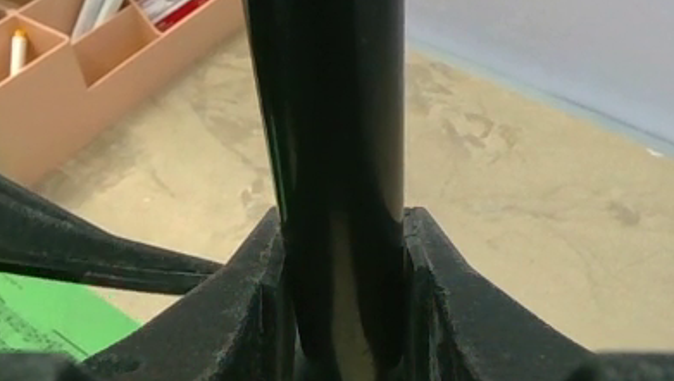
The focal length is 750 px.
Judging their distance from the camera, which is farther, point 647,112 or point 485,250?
point 647,112

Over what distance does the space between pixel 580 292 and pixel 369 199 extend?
393 millimetres

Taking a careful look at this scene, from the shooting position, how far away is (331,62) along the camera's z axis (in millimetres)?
84

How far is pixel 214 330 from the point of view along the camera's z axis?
0.286 feet

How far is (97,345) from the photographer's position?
1.490 feet

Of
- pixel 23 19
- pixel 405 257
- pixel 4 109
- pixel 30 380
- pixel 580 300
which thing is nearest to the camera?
pixel 30 380

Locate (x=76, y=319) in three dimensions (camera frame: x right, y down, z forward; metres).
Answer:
(-0.159, 0.078, 0.466)

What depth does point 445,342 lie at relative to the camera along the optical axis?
85 mm

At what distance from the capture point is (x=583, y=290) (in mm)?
459

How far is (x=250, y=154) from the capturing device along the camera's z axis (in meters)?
0.558

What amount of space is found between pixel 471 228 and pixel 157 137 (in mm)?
249

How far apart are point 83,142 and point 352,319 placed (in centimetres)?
50.1

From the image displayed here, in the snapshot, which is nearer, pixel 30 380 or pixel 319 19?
pixel 30 380

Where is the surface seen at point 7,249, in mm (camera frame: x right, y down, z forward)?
(-60, 11, 139)

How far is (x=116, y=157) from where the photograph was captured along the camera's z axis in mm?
563

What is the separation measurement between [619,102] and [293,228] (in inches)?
20.67

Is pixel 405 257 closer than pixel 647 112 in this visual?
Yes

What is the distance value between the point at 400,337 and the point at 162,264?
0.059m

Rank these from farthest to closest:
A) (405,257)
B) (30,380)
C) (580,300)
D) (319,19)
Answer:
(580,300), (405,257), (319,19), (30,380)

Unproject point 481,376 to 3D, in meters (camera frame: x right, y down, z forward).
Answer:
(0.013, 0.016, 0.066)

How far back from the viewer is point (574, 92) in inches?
23.30

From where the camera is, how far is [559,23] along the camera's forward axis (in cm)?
56.5

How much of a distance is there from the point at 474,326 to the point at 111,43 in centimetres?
54.7
